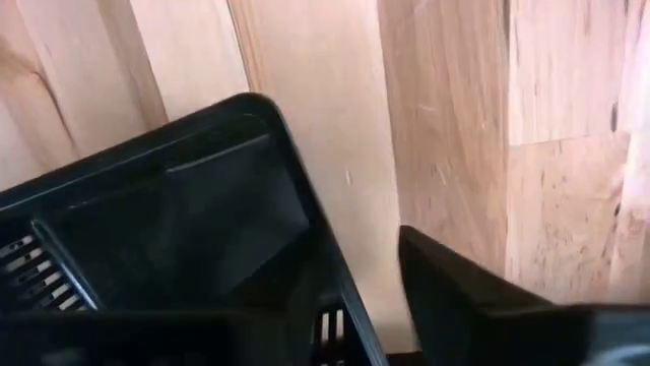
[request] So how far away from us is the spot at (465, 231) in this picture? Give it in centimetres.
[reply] 14.8 cm
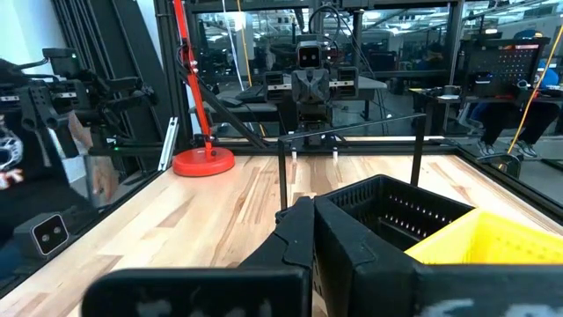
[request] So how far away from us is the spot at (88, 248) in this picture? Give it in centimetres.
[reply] 41.1 cm
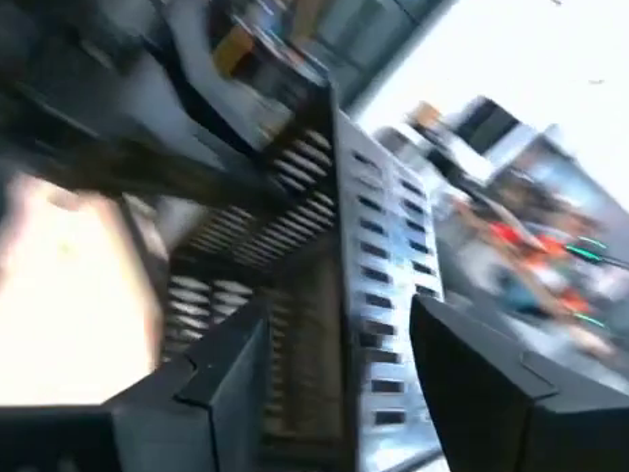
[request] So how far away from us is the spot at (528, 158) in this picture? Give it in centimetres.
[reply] 378.0 cm
